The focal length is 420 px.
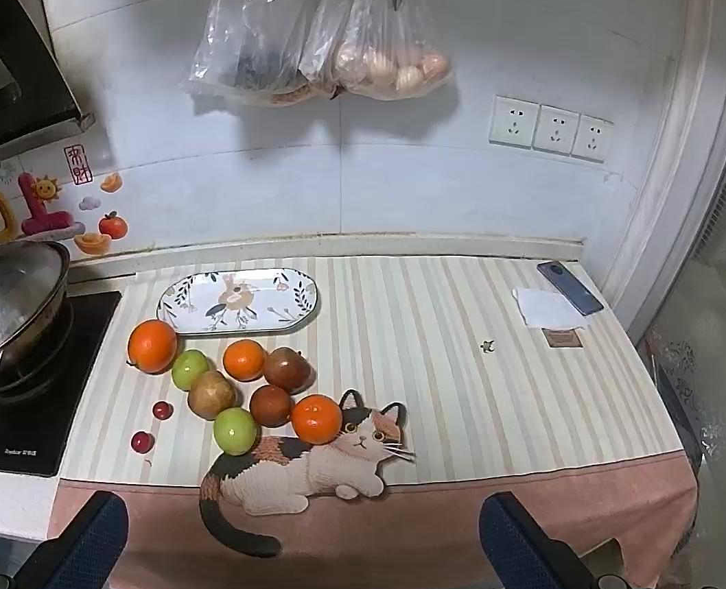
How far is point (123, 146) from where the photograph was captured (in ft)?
2.08

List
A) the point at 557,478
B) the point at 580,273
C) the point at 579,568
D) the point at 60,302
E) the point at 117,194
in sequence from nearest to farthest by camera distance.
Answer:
the point at 579,568 → the point at 557,478 → the point at 60,302 → the point at 117,194 → the point at 580,273

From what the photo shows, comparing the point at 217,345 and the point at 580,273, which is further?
the point at 580,273

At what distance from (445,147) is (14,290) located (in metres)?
0.76

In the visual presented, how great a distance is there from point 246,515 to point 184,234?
0.56 metres

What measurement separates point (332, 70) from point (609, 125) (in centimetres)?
55.4

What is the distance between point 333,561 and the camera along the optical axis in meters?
0.42

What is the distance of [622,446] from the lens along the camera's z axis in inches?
21.53

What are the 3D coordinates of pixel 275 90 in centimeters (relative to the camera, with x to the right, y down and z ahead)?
(-11.2, -29.4, 54.6)

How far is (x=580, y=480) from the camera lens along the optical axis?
1.651 ft

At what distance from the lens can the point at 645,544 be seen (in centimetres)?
57.8

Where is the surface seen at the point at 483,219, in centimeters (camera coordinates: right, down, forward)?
(24.8, -15.9, 84.5)

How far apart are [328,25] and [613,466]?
0.73 metres

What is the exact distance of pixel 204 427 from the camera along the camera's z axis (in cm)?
53.4

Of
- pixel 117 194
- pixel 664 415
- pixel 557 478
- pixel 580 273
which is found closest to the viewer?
pixel 557 478

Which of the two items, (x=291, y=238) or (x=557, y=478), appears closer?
(x=557, y=478)

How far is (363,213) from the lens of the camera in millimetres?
807

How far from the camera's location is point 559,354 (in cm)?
68.3

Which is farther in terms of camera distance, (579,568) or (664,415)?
(664,415)

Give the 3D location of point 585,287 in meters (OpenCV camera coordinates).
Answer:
(0.482, -0.034, 0.831)

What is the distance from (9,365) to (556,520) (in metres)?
0.82

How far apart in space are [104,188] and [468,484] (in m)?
0.79

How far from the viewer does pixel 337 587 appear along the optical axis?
1.515 feet
